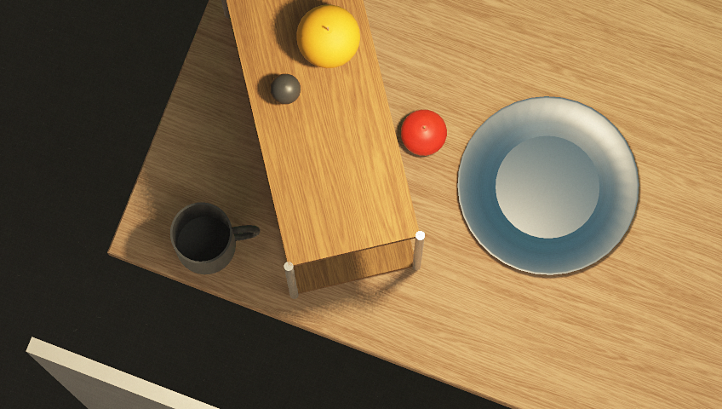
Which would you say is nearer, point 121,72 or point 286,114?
point 286,114

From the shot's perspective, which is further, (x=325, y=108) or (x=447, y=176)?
(x=447, y=176)

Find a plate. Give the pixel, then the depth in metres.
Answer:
[548, 185], 3.742 metres

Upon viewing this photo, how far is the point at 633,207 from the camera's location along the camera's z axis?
12.209 ft

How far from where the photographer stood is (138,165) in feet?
15.122

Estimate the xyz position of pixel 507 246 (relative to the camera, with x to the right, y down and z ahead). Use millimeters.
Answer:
(202, 58, 3718)

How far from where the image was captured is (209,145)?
12.324ft

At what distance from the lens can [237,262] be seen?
12.232 feet

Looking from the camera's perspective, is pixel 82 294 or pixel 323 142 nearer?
pixel 323 142

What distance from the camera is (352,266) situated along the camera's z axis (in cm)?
371.4

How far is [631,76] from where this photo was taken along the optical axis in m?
3.772

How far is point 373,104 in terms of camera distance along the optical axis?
3490 millimetres

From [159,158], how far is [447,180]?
40.1 centimetres

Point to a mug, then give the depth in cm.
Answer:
(206, 238), 373.0 cm

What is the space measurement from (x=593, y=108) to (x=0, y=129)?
128.5 centimetres

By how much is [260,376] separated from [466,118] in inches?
37.02

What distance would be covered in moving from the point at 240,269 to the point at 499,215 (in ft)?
1.200

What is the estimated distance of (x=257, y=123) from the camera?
3486mm

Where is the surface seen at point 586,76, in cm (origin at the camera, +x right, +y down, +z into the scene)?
(31.5, -17.9, 377.2)
